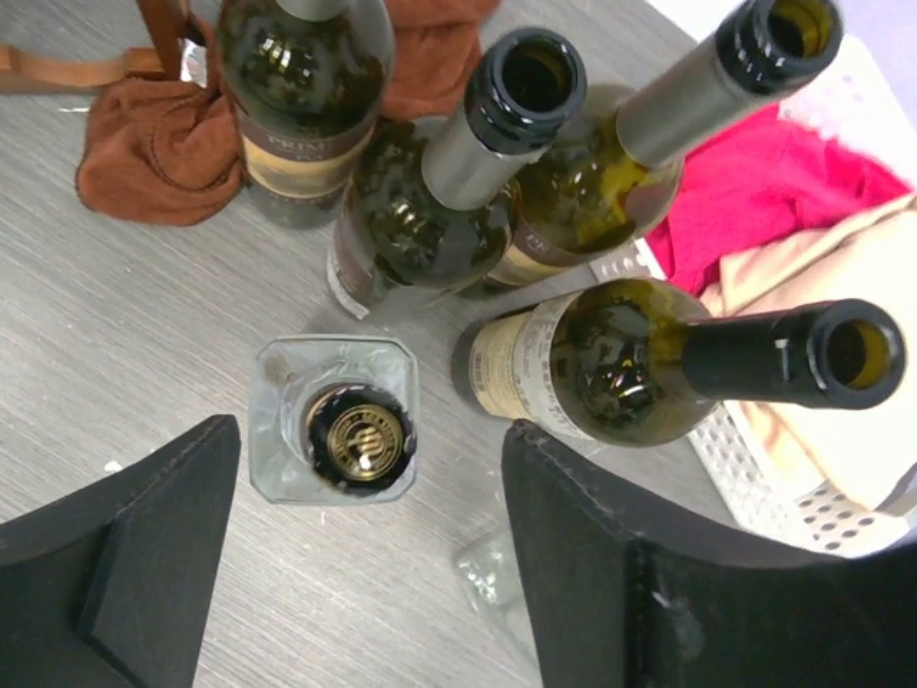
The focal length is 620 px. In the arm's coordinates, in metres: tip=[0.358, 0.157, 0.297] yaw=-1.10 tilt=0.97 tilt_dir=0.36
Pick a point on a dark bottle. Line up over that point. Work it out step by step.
Dark bottle: pixel (611, 364)
Where the gripper would land: (364, 426)
Offset right in the image ≈ 0.107 m
Offset up in the image ≈ 0.021 m
Image right, in the arm's axes = (cos(yaw), sin(yaw)) = (cos(-1.10), sin(-1.10)) = (0.454, -0.891)
Image up, in the arm's axes = (-sin(yaw), cos(yaw)) = (0.891, 0.454)
Move = offset right * image right + offset up * image up = 0.107 * (0.454, -0.891) + 0.021 * (0.891, 0.454) = (0.067, -0.086) m
Target = tip + move = (0.358, 0.157) + (0.067, -0.086) = (0.425, 0.071) m
Length of the move = sqrt(0.067^2 + (-0.086)^2) = 0.109 m
Lined up to begin with (within 0.02 m)? 0.109 >= 0.02, so no
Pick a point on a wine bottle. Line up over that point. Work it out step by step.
Wine bottle: pixel (429, 211)
Where the gripper would land: (364, 426)
Offset right in the image ≈ 0.035 m
Offset up in the image ≈ 0.077 m
Image right, in the arm's axes = (cos(yaw), sin(yaw)) = (cos(-1.10), sin(-1.10)) = (0.454, -0.891)
Image up, in the arm's axes = (-sin(yaw), cos(yaw)) = (0.891, 0.454)
Move = offset right * image right + offset up * image up = 0.035 * (0.454, -0.891) + 0.077 * (0.891, 0.454) = (0.084, 0.004) m
Target = tip + move = (0.358, 0.157) + (0.084, 0.004) = (0.442, 0.161) m
Length of the move = sqrt(0.084^2 + 0.004^2) = 0.084 m
Lined up to begin with (within 0.02 m)? 0.084 >= 0.02, so no
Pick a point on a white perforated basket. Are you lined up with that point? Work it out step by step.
White perforated basket: pixel (847, 106)
Where the gripper would land: (364, 426)
Offset right in the image ≈ 0.353 m
Offset up in the image ≈ 0.203 m
Image right, in the arm's axes = (cos(yaw), sin(yaw)) = (cos(-1.10), sin(-1.10)) = (0.454, -0.891)
Image up, in the arm's axes = (-sin(yaw), cos(yaw)) = (0.891, 0.454)
Move = offset right * image right + offset up * image up = 0.353 * (0.454, -0.891) + 0.203 * (0.891, 0.454) = (0.341, -0.222) m
Target = tip + move = (0.358, 0.157) + (0.341, -0.222) = (0.699, -0.065) m
Length of the move = sqrt(0.341^2 + (-0.222)^2) = 0.407 m
Lined up (within 0.02 m)? 0.407 >= 0.02, so no
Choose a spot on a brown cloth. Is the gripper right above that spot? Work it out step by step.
Brown cloth: pixel (159, 171)
Where the gripper would land: (364, 426)
Offset right in the image ≈ -0.096 m
Offset up in the image ≈ 0.155 m
Image right, in the arm's axes = (cos(yaw), sin(yaw)) = (cos(-1.10), sin(-1.10)) = (0.454, -0.891)
Image up, in the arm's axes = (-sin(yaw), cos(yaw)) = (0.891, 0.454)
Move = offset right * image right + offset up * image up = -0.096 * (0.454, -0.891) + 0.155 * (0.891, 0.454) = (0.095, 0.156) m
Target = tip + move = (0.358, 0.157) + (0.095, 0.156) = (0.453, 0.313) m
Length of the move = sqrt(0.095^2 + 0.156^2) = 0.183 m
Lined up (within 0.02 m)? 0.183 >= 0.02, so no
